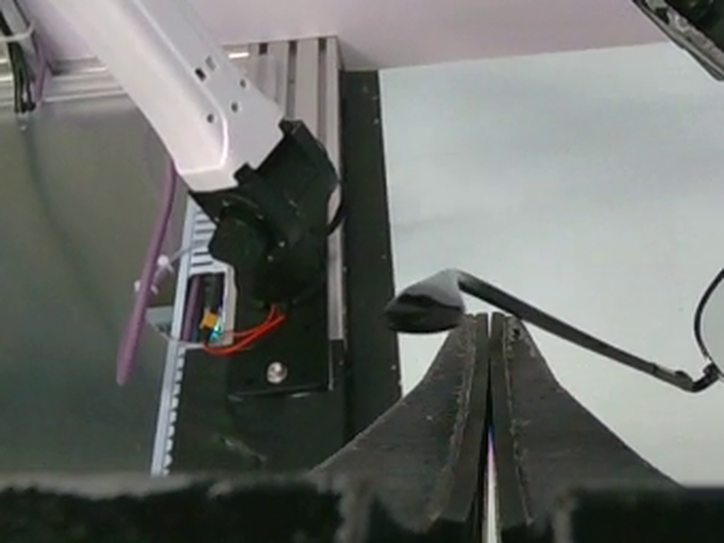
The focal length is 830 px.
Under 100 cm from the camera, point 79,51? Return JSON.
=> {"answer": true}
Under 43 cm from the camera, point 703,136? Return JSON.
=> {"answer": false}
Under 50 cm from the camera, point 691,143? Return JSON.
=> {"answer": false}
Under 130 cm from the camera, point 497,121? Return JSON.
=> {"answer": true}
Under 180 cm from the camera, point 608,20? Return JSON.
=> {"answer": true}
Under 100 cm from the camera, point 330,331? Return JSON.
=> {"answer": true}
